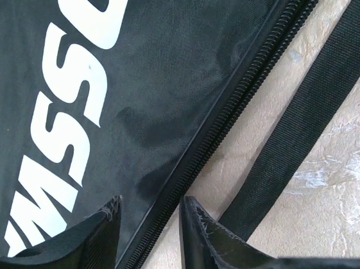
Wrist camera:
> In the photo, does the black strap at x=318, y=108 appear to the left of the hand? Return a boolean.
False
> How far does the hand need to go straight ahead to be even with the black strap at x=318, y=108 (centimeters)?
About 1.7 cm
